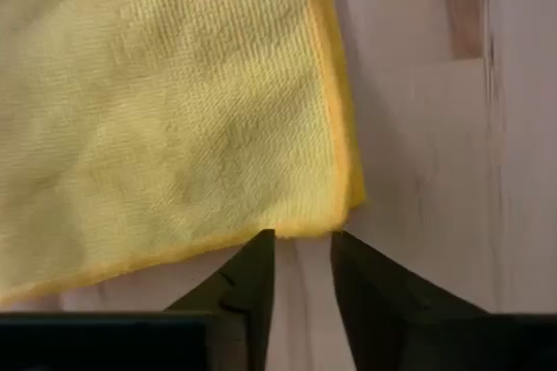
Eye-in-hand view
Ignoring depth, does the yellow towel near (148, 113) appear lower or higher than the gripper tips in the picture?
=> Higher
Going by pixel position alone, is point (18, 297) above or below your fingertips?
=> Below
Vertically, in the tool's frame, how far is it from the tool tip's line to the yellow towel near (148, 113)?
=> Up 4cm
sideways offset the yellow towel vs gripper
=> Left 6cm
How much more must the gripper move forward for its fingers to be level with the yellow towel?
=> 2cm
